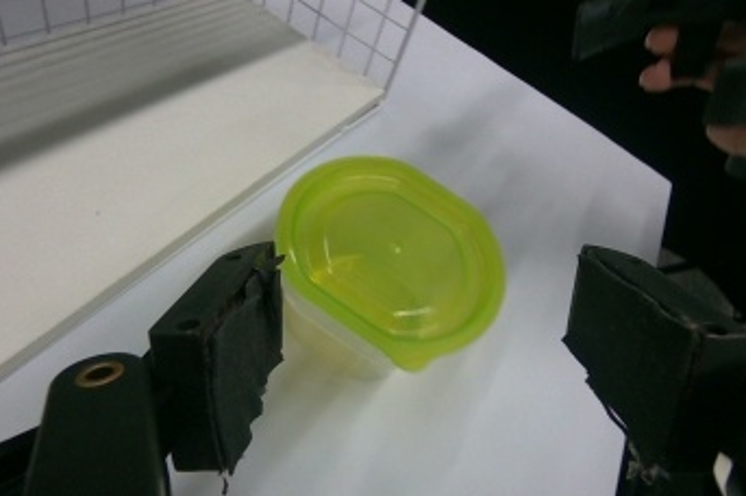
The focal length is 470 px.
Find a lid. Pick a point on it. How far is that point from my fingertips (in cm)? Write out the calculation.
Where the fingertips would meet: pixel (423, 292), depth ≈ 11.4 cm
Lid: pixel (388, 244), depth ≈ 21.3 cm
Forward = object depth - fingertip depth = 21.3 - 11.4 = 9.9 cm
Right of the fingertips ≈ -0.7 cm
Down from the fingertips ≈ -1.5 cm
Straight-line distance = sqrt(forward^2 + right^2 + down^2) = sqrt(9.9^2 + (-0.7)^2 + (-1.5)^2) = 10.0 cm
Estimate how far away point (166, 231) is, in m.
0.225
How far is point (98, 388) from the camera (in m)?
0.063
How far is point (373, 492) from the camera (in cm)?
20.1
